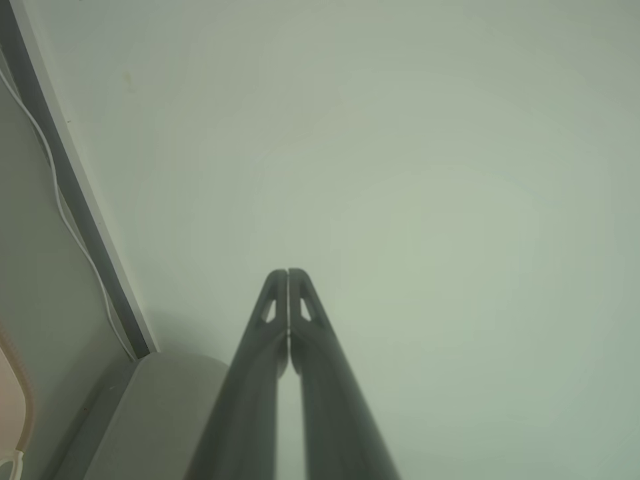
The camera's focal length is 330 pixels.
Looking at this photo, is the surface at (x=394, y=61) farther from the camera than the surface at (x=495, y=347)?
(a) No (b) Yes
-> (a) No
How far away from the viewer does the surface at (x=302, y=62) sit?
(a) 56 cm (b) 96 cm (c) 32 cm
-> (a) 56 cm
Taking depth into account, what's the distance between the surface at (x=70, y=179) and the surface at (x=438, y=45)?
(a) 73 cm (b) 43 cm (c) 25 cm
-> (a) 73 cm
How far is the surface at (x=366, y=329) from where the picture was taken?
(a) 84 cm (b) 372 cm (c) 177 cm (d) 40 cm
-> (a) 84 cm
